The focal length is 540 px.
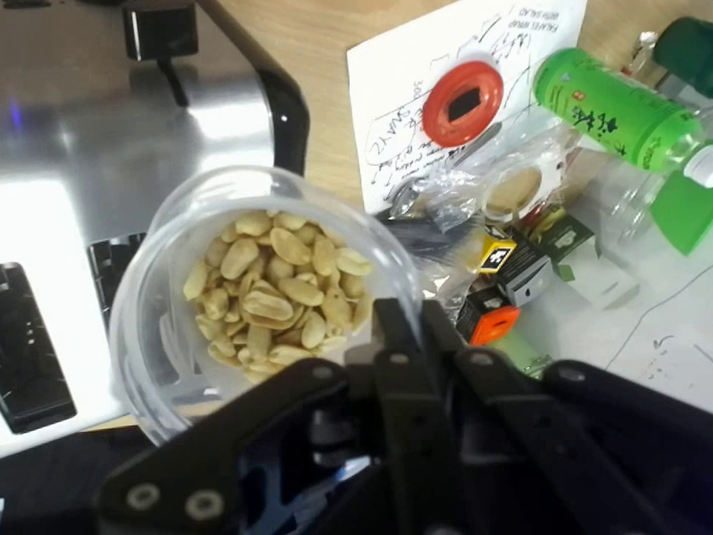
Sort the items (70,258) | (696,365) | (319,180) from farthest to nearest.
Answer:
1. (696,365)
2. (319,180)
3. (70,258)

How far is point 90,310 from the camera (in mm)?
296

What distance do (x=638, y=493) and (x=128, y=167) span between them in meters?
0.238

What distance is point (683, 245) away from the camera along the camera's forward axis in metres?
0.760

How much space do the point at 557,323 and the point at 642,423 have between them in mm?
898

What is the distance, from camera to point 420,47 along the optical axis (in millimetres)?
528

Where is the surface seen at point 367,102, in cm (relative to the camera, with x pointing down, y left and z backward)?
(-16.2, -1.0, -53.9)

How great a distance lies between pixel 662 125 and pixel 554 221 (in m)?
0.319

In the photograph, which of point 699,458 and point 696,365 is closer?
point 699,458

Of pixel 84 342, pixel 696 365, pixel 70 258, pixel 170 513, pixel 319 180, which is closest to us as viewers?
pixel 170 513

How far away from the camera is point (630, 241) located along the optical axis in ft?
2.857

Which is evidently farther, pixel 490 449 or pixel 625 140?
pixel 625 140

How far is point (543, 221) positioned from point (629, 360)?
25.8cm

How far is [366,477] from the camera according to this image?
9.3cm

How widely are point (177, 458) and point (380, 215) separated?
0.589 m

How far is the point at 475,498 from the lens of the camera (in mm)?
80

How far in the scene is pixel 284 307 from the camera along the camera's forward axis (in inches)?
7.57

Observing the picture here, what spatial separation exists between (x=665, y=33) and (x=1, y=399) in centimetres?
83.0

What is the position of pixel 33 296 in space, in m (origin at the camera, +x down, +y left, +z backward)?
(0.015, 0.168, -0.271)

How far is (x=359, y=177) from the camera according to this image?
1.981 ft

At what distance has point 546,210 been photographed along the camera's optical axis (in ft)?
2.826

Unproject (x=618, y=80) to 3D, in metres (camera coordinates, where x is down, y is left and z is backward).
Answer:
(-0.200, -0.279, -0.610)

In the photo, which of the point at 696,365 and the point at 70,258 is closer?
the point at 70,258
